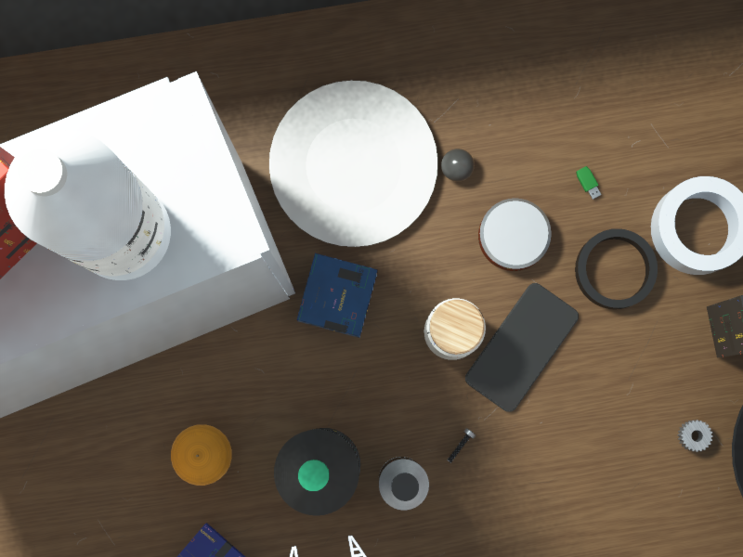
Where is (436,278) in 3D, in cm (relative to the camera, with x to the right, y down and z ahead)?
(7.8, 0.1, 168.8)

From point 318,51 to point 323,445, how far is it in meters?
0.542

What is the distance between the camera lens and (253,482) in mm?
1663

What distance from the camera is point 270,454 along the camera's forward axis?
1.667 meters

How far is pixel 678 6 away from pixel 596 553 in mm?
676

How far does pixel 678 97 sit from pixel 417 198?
34.6 cm

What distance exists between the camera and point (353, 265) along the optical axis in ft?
5.452

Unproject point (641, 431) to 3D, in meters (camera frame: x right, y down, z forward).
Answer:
(0.323, 0.183, 1.670)

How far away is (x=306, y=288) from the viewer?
5.443ft

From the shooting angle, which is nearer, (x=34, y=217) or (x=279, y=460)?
(x=34, y=217)

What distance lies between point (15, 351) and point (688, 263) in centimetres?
80.4

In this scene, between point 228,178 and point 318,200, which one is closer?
point 228,178

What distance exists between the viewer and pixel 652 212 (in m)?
1.696

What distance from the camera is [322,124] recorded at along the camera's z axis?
1700 mm

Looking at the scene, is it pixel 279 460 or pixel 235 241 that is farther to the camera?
pixel 279 460

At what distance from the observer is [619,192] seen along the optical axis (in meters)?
1.699

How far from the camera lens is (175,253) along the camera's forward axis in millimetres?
1245

